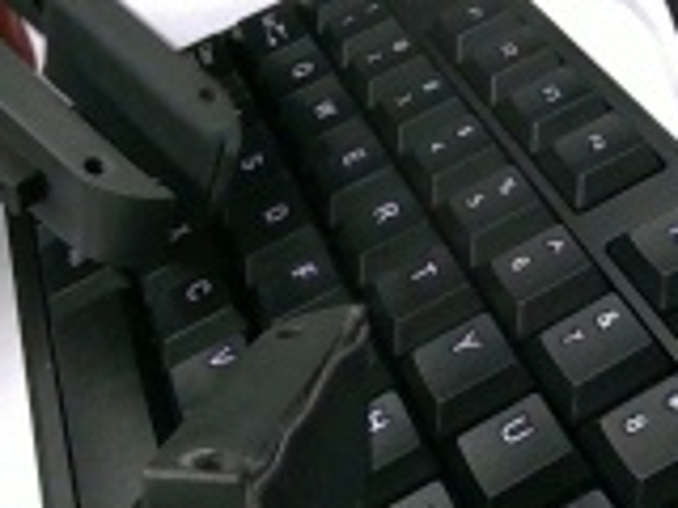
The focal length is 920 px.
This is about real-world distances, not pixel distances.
Q: How far would I have to move to get from the spot at pixel 408,10 to the spot at pixel 40,361 in a straight line? A rough figure will do.
A: Around 4 inches.
Q: how far away is the spot at pixel 485,395 from the camera in this shot
A rough figure will do.
A: Around 6 inches.
Q: For my depth test, please say which of the spot at pixel 40,361 and the spot at pixel 408,10 is the farther object.
A: The spot at pixel 408,10.
